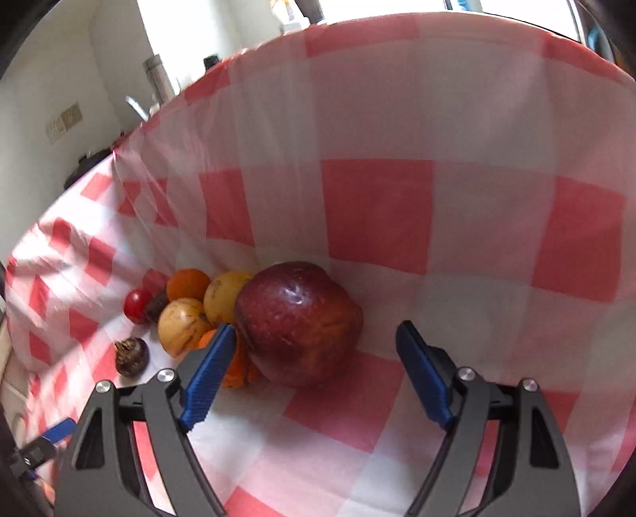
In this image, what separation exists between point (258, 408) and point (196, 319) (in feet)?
0.224

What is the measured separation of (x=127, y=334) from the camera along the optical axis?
7.87 inches

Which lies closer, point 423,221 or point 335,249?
point 423,221

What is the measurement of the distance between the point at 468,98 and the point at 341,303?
10.5cm

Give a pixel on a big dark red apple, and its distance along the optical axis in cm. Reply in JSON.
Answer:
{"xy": [298, 322], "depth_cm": 9.8}

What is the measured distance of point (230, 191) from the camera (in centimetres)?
15.5

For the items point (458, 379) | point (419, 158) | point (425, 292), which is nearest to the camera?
point (458, 379)

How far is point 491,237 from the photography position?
8.7 cm

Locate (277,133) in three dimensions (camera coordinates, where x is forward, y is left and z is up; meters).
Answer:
(0.118, 0.022, 0.068)

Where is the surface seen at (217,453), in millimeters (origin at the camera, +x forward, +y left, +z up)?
(106, 61, -118)

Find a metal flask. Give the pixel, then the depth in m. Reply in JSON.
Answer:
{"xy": [157, 80], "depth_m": 0.340}

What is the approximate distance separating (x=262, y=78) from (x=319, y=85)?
0.036m

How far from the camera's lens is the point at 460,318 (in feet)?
0.347

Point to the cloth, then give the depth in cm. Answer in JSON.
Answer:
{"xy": [397, 219], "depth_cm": 10.8}

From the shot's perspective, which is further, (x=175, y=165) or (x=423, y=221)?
(x=175, y=165)

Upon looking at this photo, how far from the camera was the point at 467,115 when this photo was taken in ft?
0.233

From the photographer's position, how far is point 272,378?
0.357 ft

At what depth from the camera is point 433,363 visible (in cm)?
8.0

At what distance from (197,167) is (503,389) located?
0.226 metres

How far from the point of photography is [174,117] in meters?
0.150
